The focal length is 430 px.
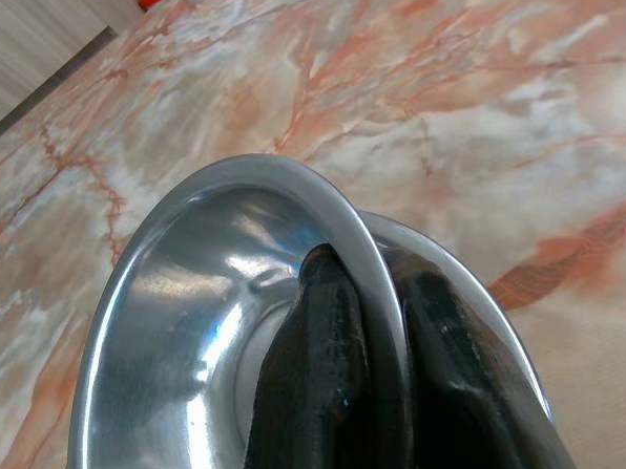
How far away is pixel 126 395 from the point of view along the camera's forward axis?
0.458ft

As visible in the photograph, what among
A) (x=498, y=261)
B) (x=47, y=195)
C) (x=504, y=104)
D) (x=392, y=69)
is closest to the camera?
(x=498, y=261)

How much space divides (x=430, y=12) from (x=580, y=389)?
0.775 ft

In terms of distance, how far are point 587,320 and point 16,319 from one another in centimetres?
39.8

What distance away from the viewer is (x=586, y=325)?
13.1 cm

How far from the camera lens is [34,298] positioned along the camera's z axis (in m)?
0.353

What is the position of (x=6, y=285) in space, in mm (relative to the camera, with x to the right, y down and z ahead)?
(-286, 48, 399)

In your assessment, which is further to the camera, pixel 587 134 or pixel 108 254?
pixel 108 254

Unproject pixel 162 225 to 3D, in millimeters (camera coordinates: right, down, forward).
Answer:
(-47, -3, 133)

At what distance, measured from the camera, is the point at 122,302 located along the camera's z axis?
0.141 m

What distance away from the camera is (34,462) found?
9.50 inches

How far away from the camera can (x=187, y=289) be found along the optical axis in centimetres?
14.7

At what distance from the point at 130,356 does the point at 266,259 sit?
0.056 metres

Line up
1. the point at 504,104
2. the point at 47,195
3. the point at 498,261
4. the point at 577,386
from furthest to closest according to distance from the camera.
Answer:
the point at 47,195 > the point at 504,104 > the point at 498,261 > the point at 577,386

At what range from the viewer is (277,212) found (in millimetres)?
117

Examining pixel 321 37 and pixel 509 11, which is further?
pixel 321 37

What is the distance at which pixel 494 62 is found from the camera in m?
0.214

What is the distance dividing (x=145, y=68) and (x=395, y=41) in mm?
384

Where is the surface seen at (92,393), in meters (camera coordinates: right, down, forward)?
(-0.070, 0.051, 0.136)

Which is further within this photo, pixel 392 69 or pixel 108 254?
pixel 108 254

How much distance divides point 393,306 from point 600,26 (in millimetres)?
203

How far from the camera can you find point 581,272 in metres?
0.140
